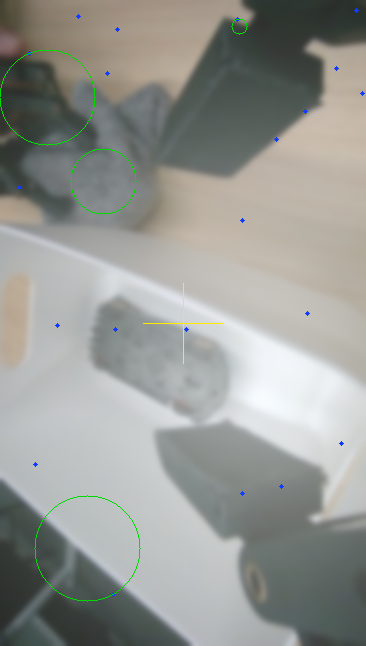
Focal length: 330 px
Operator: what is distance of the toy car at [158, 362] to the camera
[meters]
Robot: 0.29
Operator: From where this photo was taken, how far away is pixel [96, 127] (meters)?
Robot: 0.28
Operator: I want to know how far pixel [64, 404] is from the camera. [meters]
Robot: 0.31
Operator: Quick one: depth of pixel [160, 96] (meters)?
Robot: 0.25
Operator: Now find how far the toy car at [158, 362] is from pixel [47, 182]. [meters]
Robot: 0.19
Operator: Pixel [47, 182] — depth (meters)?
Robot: 0.30
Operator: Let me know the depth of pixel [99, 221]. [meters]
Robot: 0.27
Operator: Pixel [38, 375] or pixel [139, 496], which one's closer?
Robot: pixel [139, 496]
